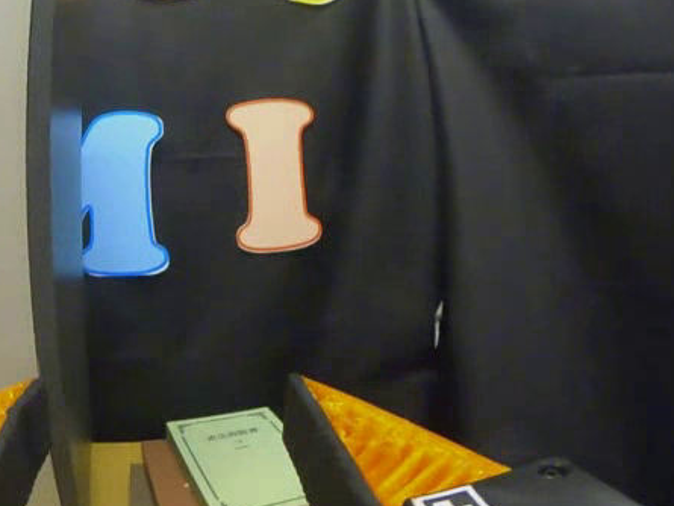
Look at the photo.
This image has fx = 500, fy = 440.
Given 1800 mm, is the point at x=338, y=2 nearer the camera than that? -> Yes
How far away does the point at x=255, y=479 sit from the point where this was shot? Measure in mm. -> 549
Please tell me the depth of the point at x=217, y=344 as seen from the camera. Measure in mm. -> 823
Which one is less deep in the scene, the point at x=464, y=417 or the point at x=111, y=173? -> point at x=111, y=173
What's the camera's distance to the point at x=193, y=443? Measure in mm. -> 601
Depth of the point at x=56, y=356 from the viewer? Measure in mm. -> 258
